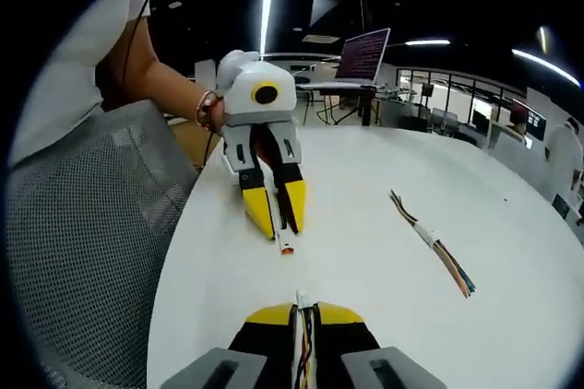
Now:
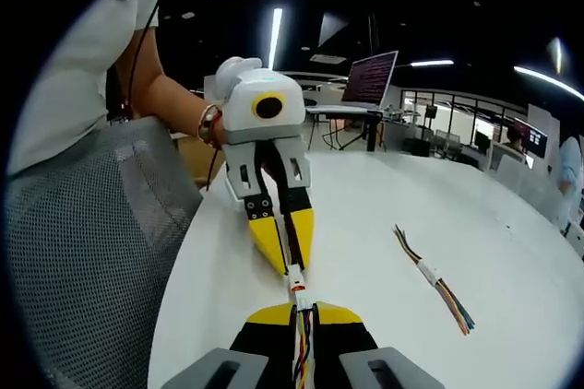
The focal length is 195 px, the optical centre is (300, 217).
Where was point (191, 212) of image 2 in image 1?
[187, 189]
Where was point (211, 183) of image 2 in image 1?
[207, 161]
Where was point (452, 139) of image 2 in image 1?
[449, 117]
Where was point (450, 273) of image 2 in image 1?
[449, 238]
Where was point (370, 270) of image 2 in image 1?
[367, 232]
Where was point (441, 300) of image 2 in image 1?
[440, 262]
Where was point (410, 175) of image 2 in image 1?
[405, 147]
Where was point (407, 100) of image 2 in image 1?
[403, 79]
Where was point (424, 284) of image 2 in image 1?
[422, 245]
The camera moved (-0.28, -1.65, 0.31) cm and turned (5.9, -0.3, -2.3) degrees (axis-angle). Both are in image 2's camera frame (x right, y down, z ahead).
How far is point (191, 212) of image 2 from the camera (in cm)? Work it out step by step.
In image 1: (187, 189)
Lens distortion: too large to triangulate
Depth by eye ≈ 27.0 cm
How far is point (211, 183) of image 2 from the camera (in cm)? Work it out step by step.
In image 1: (207, 161)
Lens distortion: too large to triangulate
Depth by eye ≈ 35.9 cm
